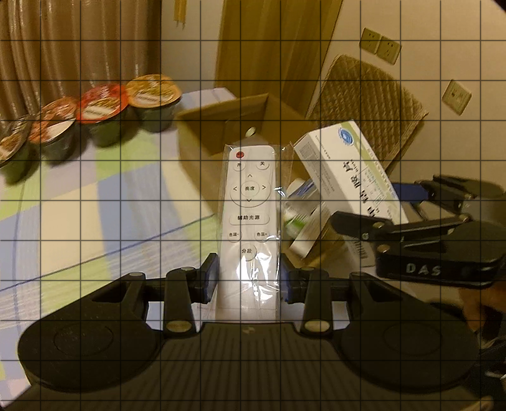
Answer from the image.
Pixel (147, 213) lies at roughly 39.9 centimeters from the camera.
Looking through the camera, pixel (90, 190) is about 40.5 centimeters away.
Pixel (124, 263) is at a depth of 33.4 centimeters.
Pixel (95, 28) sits 81.8 centimeters from the camera.
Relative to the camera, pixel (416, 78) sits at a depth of 56.0 centimeters.
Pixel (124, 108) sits 44.7 centimeters from the camera.
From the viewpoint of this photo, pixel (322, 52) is 81.6 centimeters away.
